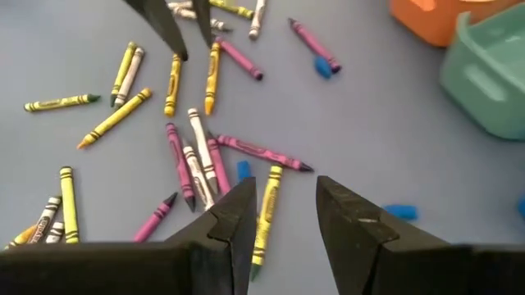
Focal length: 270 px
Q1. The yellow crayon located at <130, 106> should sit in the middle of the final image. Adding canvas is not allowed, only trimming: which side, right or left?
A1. right

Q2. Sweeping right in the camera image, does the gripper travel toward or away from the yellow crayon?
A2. away from

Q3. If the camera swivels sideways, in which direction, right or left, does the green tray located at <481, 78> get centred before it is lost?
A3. right

